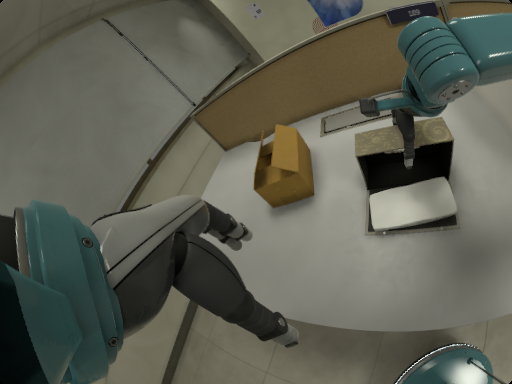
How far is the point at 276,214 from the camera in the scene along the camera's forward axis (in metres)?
0.528

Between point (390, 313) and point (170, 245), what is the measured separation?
34.4 centimetres

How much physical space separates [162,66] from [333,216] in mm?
1985

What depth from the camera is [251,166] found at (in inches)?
30.57

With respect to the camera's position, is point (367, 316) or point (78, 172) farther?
point (78, 172)

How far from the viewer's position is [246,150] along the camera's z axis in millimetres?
901

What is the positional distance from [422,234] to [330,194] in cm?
24.3

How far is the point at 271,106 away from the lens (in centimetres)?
75.3

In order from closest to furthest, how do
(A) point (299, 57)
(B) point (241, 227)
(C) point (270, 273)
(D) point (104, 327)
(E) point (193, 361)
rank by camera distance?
1. (D) point (104, 327)
2. (B) point (241, 227)
3. (C) point (270, 273)
4. (A) point (299, 57)
5. (E) point (193, 361)

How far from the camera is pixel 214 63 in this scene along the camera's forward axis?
2.000m

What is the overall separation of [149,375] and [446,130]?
87.76 inches

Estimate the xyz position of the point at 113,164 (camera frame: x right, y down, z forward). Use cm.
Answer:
(-101.3, -19.6, 109.1)

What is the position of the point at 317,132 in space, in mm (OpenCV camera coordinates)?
(219, -212, 635)

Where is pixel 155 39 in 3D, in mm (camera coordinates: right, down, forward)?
(-1061, -1610, 1369)

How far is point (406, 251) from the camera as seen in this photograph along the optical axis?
0.258 meters

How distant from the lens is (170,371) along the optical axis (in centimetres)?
105.8

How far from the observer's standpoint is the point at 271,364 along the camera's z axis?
824 mm

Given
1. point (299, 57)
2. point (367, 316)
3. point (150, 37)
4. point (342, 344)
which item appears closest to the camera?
point (367, 316)

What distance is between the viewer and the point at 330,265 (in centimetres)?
34.4

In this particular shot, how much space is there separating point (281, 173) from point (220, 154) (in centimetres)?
165.0

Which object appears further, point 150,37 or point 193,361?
point 150,37

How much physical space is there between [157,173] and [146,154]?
19.6 cm

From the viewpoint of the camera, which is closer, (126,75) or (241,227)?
(241,227)
